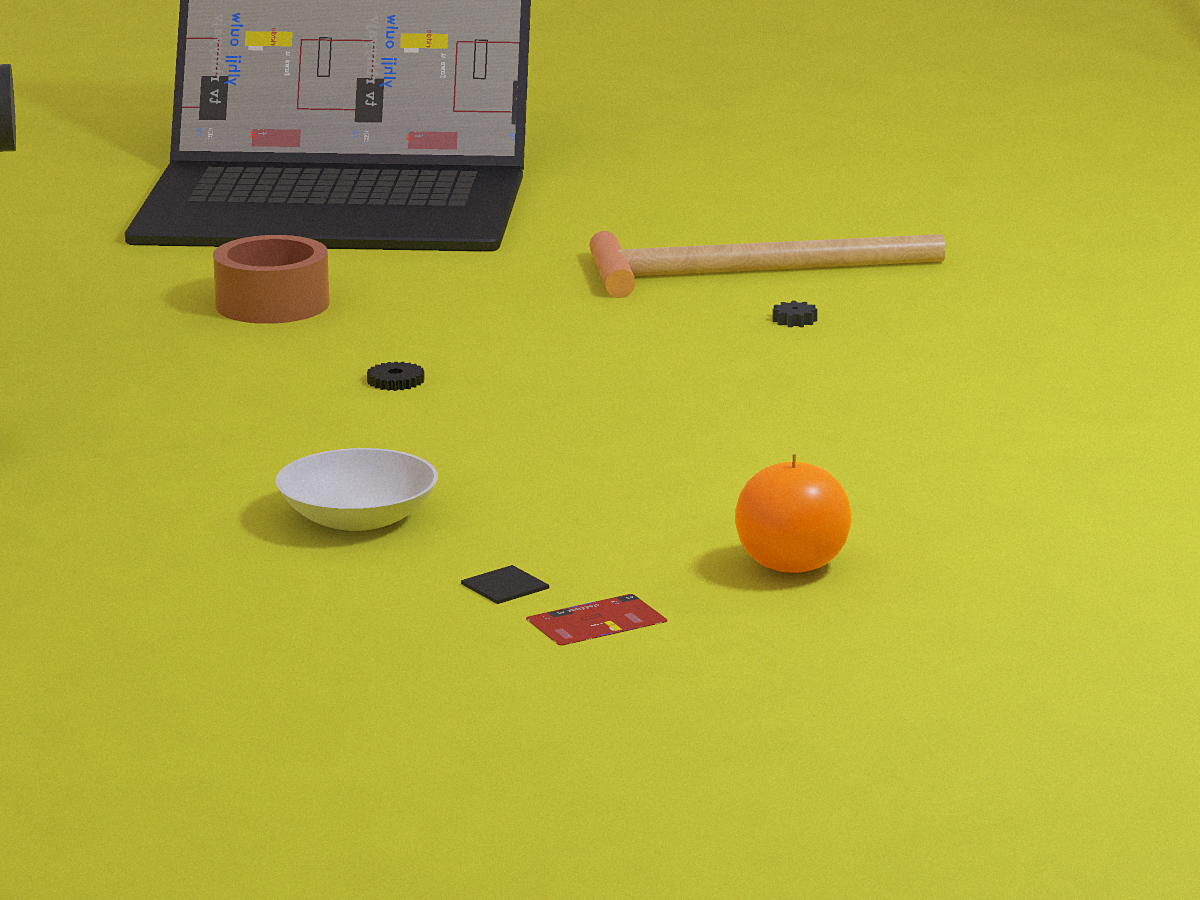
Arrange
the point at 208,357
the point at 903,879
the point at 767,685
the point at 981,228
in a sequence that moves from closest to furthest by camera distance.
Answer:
the point at 903,879 < the point at 767,685 < the point at 208,357 < the point at 981,228

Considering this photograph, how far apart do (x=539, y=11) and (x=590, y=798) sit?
196.4 centimetres

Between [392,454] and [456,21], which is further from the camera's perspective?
[456,21]

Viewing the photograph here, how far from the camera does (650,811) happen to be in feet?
7.34

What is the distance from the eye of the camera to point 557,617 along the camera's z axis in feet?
8.24

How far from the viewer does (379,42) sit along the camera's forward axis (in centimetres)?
351.7

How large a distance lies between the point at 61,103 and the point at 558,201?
0.63 meters

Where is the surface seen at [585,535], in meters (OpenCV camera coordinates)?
(-0.011, 0.063, 2.651)

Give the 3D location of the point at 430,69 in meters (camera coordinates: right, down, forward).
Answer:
(-0.166, -0.372, 3.507)

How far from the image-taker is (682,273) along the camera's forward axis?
10.501 ft

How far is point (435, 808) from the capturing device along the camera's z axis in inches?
88.33

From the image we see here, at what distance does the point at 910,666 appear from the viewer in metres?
2.43

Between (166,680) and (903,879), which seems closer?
(903,879)

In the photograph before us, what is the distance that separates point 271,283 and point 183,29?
1.784 feet

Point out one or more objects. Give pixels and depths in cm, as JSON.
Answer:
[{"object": "laptop", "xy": [344, 124], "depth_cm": 350.2}]

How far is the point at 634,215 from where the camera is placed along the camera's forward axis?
3372 millimetres

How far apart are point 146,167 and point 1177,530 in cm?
128.1

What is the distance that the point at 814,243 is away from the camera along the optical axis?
321.1cm
